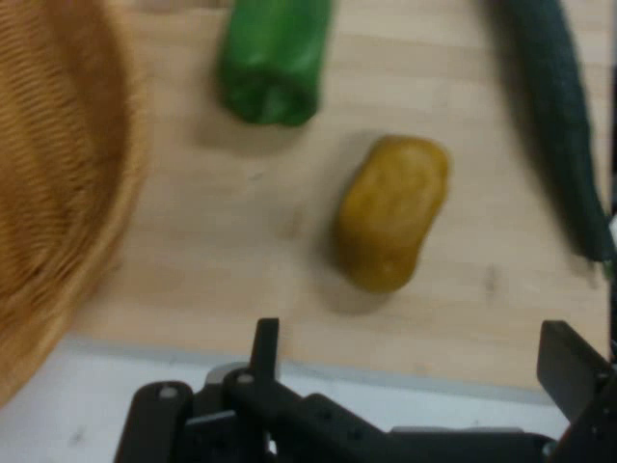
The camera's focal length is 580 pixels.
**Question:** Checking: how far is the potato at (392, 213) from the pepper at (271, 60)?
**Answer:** 0.105 metres.

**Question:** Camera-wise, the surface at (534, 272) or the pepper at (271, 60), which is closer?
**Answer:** The pepper at (271, 60).

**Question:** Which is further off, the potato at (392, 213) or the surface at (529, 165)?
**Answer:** The surface at (529, 165).

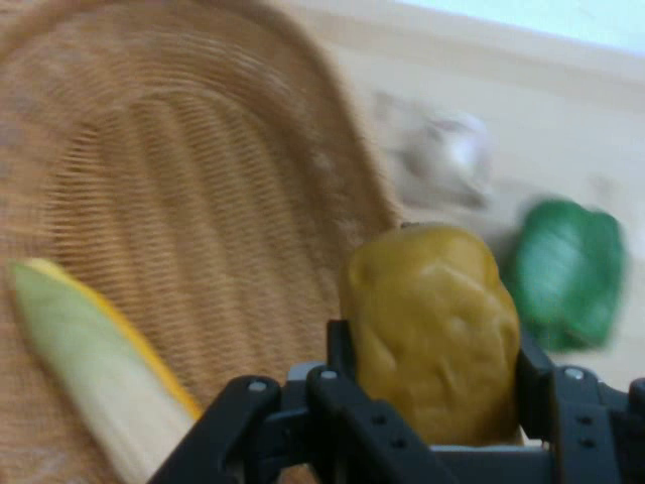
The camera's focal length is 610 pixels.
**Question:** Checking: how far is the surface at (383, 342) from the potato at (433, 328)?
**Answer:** 0.013 metres.

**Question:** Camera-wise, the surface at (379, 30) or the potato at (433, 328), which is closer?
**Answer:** The potato at (433, 328).

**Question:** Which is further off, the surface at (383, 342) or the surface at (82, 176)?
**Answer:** The surface at (82, 176).

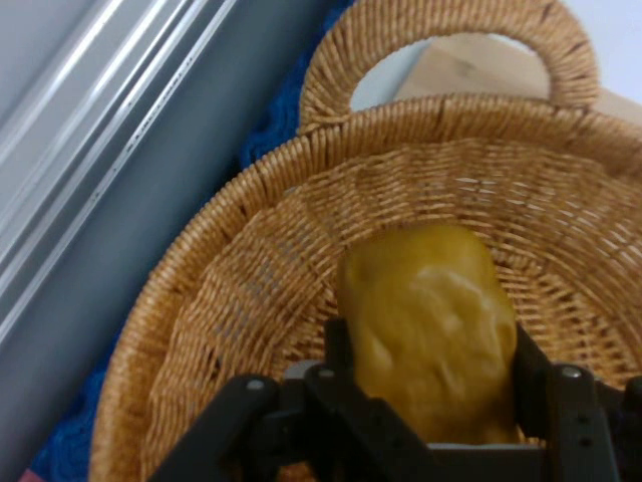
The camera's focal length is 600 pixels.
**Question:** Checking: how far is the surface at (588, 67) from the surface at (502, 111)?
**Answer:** 0.035 metres.

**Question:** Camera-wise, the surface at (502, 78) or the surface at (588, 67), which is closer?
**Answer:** The surface at (588, 67).

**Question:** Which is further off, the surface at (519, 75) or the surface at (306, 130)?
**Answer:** The surface at (519, 75).

